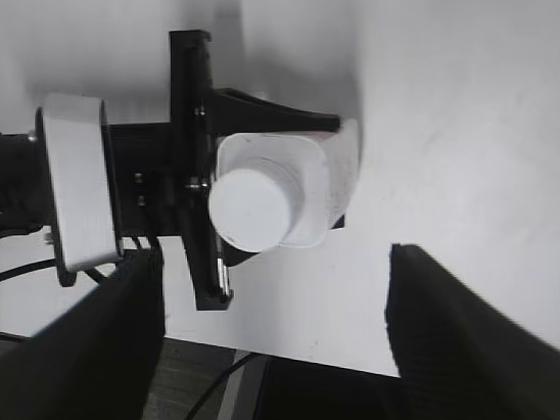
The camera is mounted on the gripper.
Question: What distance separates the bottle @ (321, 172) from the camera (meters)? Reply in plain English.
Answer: The range from the camera to the bottle @ (321, 172) is 0.229 m.

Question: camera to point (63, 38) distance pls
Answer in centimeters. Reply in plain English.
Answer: The range from the camera to point (63, 38) is 35.9 cm.

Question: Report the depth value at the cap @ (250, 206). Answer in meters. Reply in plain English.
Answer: The distance from the camera to the cap @ (250, 206) is 0.212 m.

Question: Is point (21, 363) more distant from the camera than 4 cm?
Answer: Yes

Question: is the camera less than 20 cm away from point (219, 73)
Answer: No

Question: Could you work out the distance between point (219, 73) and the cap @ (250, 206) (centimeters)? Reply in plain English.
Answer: Measured in 3D, the distance from point (219, 73) to the cap @ (250, 206) is 15.1 cm.

